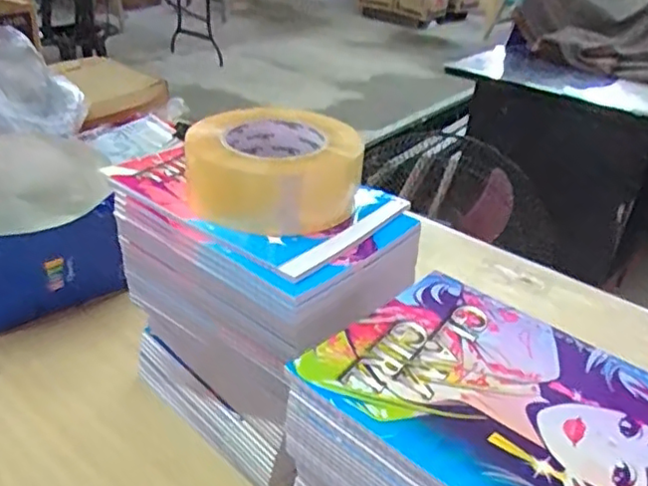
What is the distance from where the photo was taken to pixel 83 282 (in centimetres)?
70.9

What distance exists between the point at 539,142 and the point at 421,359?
205.1 cm

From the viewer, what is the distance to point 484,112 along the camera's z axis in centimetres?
236.2

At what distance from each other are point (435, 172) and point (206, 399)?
92.14 inches

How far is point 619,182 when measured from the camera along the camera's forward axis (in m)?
2.13

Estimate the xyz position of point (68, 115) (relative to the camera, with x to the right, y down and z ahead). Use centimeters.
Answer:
(-42.3, -21.2, 104.2)

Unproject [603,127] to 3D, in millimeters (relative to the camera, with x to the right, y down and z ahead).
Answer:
(904, -372, 2121)

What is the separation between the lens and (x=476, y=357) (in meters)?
0.37

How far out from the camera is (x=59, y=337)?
0.68 metres

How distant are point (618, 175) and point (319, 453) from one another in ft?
6.71

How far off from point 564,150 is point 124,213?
78.07 inches

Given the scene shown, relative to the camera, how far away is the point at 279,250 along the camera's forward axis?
45.2 centimetres

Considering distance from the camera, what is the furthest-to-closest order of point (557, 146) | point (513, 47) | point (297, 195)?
point (513, 47), point (557, 146), point (297, 195)

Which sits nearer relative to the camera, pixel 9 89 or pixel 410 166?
pixel 9 89

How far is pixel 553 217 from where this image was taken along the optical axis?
2.25m

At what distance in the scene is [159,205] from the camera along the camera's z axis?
0.48 metres

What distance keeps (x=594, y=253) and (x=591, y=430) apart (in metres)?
2.06

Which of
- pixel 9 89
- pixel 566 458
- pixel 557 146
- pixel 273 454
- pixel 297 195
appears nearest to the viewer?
pixel 566 458

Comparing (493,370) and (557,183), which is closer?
(493,370)

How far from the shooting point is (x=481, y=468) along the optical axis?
297mm

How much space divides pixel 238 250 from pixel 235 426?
17.6 cm

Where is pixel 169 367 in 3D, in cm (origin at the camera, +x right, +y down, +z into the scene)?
(-14.8, 12.0, 60.8)

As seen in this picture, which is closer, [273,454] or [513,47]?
[273,454]
